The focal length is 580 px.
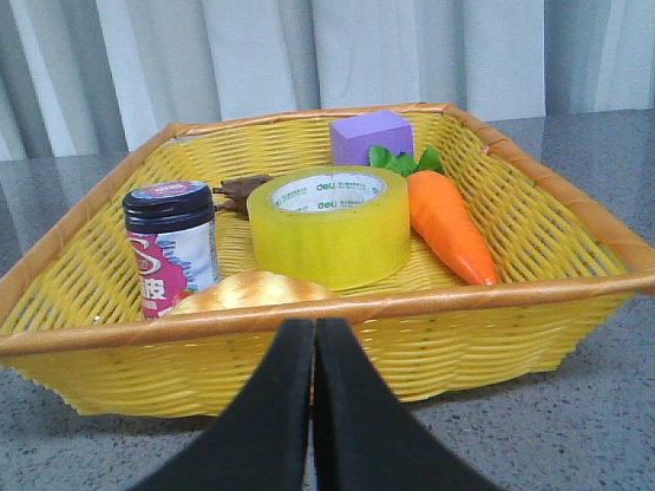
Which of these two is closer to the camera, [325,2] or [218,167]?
[218,167]

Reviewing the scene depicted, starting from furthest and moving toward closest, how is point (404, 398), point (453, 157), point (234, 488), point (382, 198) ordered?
point (453, 157), point (382, 198), point (404, 398), point (234, 488)

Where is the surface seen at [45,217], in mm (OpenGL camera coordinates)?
(-260, 26, -533)

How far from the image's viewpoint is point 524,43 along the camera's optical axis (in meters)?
0.624

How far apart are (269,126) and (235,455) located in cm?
47.0

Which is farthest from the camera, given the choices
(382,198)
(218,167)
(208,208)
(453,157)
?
(218,167)

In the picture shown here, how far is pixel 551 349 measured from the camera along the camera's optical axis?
0.798ft

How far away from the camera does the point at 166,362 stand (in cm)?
21.1

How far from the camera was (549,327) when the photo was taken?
0.230 metres

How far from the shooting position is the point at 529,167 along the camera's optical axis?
0.339 metres

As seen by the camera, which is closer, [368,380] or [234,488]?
[234,488]

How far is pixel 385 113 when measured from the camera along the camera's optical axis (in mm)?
488

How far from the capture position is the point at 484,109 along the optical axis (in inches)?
25.89

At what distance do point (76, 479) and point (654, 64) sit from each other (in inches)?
26.91

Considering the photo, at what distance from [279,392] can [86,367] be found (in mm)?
147

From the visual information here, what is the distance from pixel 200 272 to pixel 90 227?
0.073 meters

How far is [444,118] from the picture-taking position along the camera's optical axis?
505mm

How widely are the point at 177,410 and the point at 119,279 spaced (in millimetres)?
116

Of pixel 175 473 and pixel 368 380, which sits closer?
pixel 175 473

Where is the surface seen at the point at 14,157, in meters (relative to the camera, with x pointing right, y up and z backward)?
(-0.381, 0.107, -0.702)

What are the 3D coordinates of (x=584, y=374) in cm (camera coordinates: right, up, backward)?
(11.8, -5.9, -27.0)

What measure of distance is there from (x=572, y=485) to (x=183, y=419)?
0.530ft

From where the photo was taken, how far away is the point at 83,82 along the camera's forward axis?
0.681 m
